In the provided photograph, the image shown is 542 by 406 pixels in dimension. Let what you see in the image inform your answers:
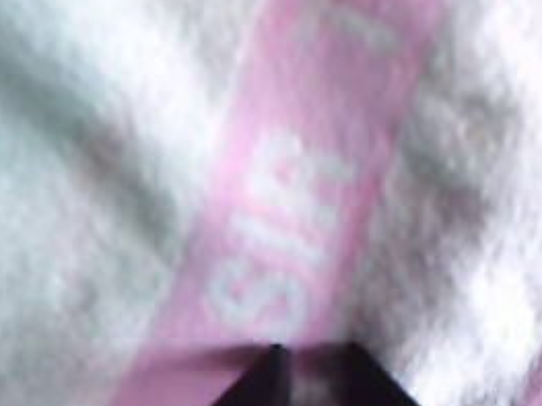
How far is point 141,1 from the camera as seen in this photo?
126mm

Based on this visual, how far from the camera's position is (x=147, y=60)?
12.8 centimetres

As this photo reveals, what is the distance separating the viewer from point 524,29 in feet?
0.379

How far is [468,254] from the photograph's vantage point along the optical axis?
12.5 centimetres

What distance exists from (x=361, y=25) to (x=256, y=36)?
0.014 meters

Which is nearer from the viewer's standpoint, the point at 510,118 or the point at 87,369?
the point at 510,118

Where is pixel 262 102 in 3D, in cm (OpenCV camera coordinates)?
(-0.1, -1.4, 12.6)

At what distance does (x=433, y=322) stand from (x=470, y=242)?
13 mm

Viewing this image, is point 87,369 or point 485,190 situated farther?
point 87,369

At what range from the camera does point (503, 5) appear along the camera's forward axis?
0.378 feet

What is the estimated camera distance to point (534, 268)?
12.3 centimetres

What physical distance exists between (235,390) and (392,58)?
1.84 inches

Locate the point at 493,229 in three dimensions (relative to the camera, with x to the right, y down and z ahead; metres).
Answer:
(0.030, 0.004, 0.123)

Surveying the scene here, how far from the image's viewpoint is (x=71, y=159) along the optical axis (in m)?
0.136

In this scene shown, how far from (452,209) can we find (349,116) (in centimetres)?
1.9

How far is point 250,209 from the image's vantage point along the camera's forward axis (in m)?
0.131

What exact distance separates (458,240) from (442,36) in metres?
0.027

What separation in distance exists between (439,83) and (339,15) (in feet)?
0.052

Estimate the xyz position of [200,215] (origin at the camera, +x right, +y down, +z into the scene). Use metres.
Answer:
(-0.010, 0.002, 0.133)

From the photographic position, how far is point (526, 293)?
0.125 metres
